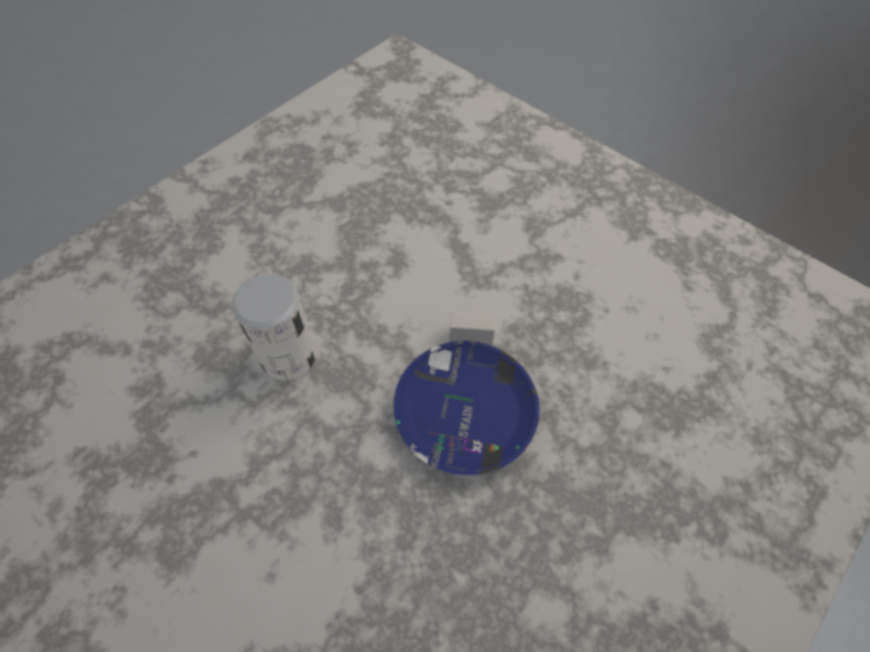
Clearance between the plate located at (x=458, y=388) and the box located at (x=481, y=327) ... 0.5 cm
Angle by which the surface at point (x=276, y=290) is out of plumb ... 90°
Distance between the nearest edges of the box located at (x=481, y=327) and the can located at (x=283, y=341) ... 15.6 cm
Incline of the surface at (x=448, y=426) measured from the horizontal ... 0°
